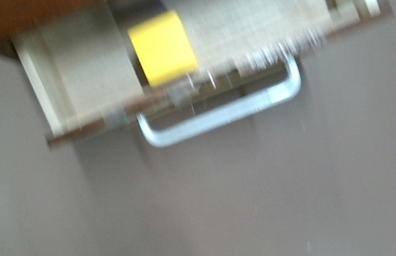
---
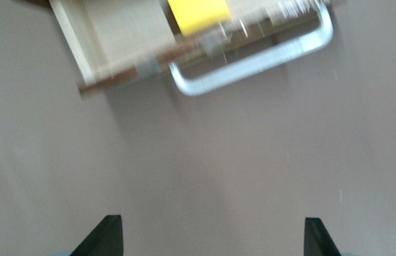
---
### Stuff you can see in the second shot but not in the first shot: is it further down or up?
Down.

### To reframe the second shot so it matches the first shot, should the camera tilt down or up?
Up.

